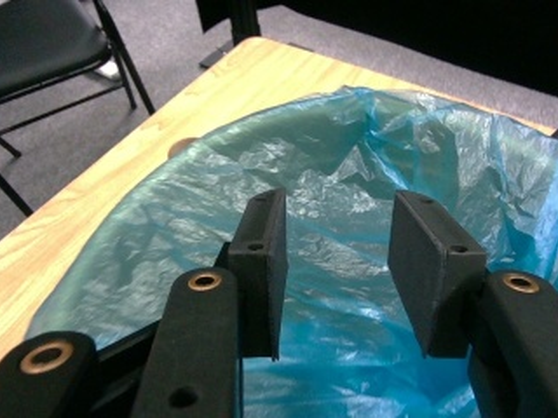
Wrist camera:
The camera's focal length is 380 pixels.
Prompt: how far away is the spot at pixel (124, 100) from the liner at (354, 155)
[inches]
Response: 59.9

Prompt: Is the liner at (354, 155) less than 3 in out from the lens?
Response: no

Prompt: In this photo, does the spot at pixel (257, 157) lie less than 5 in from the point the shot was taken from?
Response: no

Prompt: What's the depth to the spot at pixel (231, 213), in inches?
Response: 6.3

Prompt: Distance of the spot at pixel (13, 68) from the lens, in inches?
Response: 35.1

